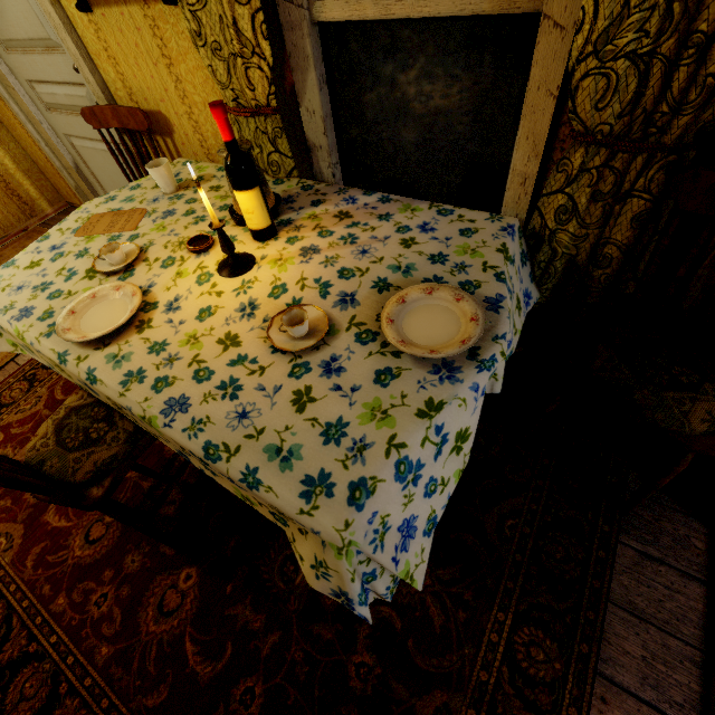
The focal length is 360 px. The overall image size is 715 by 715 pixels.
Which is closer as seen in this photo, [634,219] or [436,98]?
[634,219]

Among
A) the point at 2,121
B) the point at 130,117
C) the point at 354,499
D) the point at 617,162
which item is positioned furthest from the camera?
the point at 2,121

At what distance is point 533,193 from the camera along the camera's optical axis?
1402 millimetres

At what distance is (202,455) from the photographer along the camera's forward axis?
934mm

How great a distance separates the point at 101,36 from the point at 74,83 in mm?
754

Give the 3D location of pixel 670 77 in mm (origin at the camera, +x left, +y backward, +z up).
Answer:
(-789, -900, 705)

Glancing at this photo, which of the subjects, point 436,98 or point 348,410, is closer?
point 348,410

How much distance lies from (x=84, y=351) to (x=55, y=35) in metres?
2.42

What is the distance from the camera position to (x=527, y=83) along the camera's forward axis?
1.17 m

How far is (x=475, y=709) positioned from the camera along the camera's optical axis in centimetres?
118

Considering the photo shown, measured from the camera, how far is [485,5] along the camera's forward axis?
1.10 meters

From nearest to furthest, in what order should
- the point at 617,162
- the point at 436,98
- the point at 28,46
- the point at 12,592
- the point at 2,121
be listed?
1. the point at 617,162
2. the point at 436,98
3. the point at 12,592
4. the point at 28,46
5. the point at 2,121

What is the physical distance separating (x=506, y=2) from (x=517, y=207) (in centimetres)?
62

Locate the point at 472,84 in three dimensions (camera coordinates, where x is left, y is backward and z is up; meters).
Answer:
(-0.42, -1.30, 0.99)

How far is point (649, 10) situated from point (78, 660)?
8.92 ft

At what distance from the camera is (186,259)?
1455 millimetres

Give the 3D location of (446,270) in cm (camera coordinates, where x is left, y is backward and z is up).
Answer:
(-30, -122, 29)

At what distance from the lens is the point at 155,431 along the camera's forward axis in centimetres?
108

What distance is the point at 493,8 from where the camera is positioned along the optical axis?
3.59 feet

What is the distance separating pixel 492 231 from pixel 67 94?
3202mm

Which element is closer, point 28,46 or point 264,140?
point 264,140

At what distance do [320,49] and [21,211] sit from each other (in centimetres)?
391

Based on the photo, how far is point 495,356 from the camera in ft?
3.26
